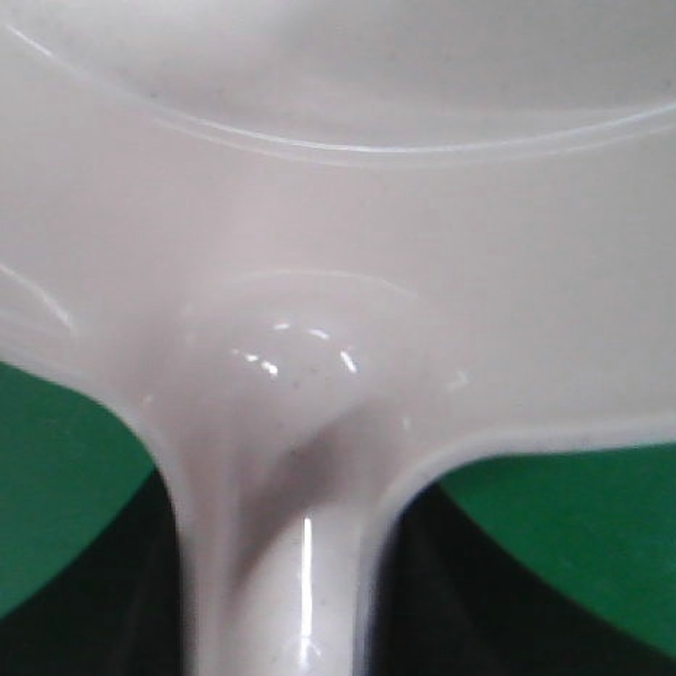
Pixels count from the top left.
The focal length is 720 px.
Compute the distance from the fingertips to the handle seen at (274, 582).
18 mm

